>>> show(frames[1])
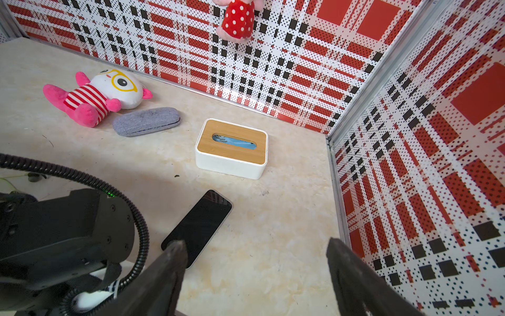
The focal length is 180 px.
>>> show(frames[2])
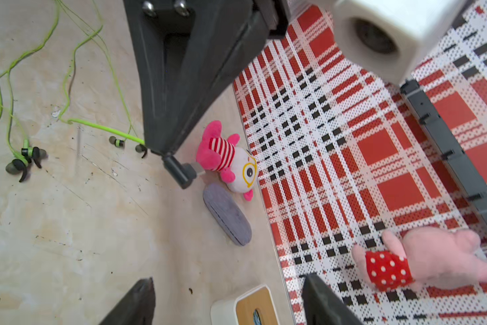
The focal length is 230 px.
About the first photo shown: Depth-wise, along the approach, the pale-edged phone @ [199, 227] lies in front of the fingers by 202 mm.
